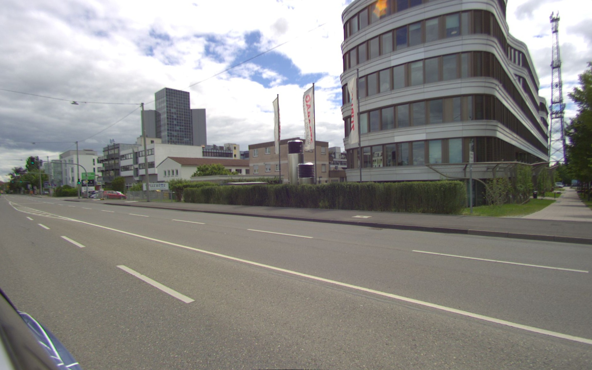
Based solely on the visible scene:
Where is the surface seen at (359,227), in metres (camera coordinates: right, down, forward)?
(2.54, 1.55, 11.38)

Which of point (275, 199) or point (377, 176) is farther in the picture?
point (377, 176)

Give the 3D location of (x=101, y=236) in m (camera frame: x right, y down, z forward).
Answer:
(-6.11, 1.66, 9.90)

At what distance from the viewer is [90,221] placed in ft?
49.7

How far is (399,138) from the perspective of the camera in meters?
28.6

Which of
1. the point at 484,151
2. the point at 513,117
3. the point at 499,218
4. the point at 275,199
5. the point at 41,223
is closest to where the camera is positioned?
the point at 499,218

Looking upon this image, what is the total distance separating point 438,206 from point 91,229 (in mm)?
14388

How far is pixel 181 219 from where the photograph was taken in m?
16.0

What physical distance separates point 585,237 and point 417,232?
3922 mm

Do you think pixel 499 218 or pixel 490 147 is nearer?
pixel 499 218

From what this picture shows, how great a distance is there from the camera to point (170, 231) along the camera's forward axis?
11074mm

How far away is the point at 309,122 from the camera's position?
20.5 metres

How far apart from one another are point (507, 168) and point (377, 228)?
72.9 ft

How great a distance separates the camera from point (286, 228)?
11.2 meters

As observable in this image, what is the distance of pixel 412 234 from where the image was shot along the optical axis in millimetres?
9450

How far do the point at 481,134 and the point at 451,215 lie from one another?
17745 millimetres

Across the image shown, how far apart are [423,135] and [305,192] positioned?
14.9 metres

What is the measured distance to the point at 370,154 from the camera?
31.2 m

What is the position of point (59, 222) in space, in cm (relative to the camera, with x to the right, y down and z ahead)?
(-1142, 185, 1512)

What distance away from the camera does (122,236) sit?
32.1 feet

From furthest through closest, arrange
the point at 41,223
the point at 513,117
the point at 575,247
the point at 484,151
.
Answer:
the point at 513,117 → the point at 484,151 → the point at 41,223 → the point at 575,247

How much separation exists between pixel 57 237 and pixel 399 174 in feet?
85.7
